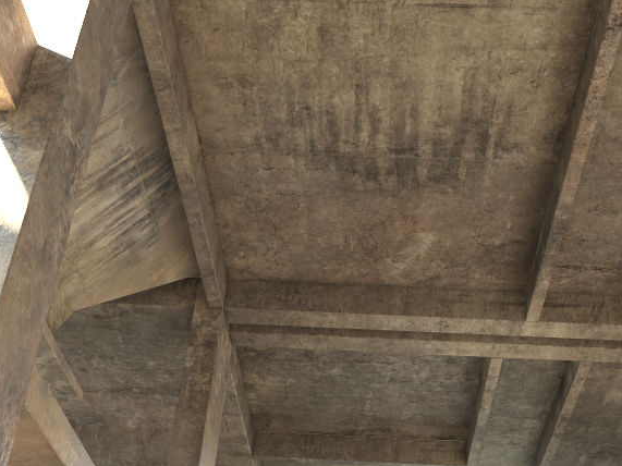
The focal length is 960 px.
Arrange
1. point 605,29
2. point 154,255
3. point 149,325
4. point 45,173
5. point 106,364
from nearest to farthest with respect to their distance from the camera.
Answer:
point 45,173 < point 605,29 < point 154,255 < point 149,325 < point 106,364

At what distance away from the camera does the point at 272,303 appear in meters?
14.5

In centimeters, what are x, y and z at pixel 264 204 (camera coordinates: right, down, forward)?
(-64, -38, 1325)

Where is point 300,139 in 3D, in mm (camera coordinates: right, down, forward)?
(-130, -1151, 12172)

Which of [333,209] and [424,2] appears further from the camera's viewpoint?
[333,209]

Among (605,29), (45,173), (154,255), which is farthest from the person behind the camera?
(154,255)

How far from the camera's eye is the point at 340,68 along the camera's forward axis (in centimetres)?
1117

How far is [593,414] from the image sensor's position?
684 inches

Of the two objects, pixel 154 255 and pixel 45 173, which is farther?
pixel 154 255

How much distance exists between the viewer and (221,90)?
1162 centimetres

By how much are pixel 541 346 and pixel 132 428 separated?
26.3 feet

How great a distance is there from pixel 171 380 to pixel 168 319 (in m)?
2.01

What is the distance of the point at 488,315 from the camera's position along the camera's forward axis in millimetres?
14162

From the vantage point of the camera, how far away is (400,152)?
480 inches

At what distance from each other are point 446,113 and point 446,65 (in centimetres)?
75

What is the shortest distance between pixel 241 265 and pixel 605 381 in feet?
22.4

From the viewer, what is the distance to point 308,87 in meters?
11.5

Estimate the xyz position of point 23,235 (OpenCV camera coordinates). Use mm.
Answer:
(-1812, 26, 6178)

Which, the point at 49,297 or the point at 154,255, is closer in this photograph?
the point at 49,297

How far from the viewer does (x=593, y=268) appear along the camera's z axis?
45.2 feet

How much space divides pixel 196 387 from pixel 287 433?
5771 millimetres

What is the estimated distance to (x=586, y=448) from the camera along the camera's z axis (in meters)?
18.5

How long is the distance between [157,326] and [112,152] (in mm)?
4033
